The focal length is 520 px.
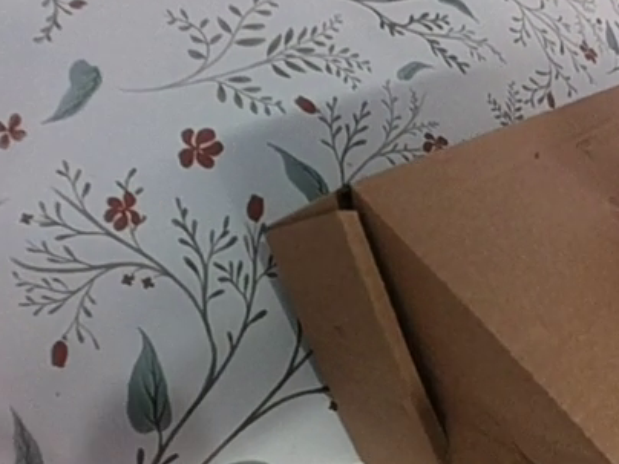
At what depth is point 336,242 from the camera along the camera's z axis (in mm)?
129

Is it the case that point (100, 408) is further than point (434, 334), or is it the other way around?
point (100, 408)

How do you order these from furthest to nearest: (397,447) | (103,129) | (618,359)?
(103,129) → (397,447) → (618,359)

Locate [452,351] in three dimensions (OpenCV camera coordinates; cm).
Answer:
(3.3, 2.7, 11.4)

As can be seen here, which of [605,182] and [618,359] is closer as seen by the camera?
[618,359]

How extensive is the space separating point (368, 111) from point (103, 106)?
0.352 ft

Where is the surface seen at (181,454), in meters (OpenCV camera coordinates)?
(-0.042, 0.070, 0.152)

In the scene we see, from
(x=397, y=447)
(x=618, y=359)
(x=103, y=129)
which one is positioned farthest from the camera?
(x=103, y=129)

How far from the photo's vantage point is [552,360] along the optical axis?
10.0 centimetres

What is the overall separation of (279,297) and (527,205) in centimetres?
8.9

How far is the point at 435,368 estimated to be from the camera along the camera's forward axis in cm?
12.2

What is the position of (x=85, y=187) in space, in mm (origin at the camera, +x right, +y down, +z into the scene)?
(-74, -15, 162)

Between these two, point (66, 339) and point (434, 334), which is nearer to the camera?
point (434, 334)

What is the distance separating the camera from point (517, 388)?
0.101 m

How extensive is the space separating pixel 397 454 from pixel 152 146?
0.130m

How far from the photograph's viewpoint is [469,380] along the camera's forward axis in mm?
113

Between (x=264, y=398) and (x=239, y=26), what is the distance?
144 millimetres

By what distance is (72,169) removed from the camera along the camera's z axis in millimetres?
162

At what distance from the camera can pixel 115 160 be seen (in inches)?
6.65

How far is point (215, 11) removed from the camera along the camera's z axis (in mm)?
199

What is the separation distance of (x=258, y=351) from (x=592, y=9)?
350 millimetres

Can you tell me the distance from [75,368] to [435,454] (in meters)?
0.109

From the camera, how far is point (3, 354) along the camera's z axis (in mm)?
139
